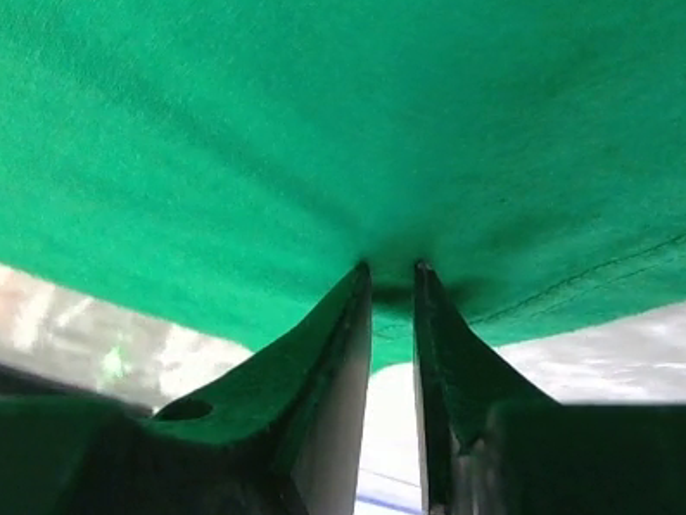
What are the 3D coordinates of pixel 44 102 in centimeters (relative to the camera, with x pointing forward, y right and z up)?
(12.0, -5.1, 2.7)

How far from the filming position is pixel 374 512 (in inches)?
18.24

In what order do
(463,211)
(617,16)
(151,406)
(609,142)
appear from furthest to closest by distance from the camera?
1. (151,406)
2. (463,211)
3. (609,142)
4. (617,16)

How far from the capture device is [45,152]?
135 millimetres

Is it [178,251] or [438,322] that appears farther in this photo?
[178,251]

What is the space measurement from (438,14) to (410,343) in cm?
11.9

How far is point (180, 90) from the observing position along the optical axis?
10.8 cm

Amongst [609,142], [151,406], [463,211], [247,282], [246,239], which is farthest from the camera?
[151,406]

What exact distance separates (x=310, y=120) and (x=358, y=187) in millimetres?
19

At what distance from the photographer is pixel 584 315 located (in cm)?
15.0

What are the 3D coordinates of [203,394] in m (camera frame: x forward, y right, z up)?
(0.086, -0.017, -0.016)

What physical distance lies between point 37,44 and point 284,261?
0.069 m

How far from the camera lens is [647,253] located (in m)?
0.121

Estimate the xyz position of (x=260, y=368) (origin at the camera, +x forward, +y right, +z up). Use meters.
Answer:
(0.094, -0.011, -0.015)

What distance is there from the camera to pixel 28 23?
0.102 m

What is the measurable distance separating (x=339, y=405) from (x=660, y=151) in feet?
0.199

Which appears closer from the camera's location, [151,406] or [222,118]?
[222,118]

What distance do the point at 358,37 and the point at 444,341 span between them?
4.5 cm

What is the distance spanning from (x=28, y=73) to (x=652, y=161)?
101 mm

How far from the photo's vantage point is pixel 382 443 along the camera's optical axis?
0.321 metres

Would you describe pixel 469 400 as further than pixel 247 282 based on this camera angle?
No

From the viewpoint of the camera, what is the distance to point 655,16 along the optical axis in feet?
0.245

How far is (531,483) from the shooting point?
0.032 m
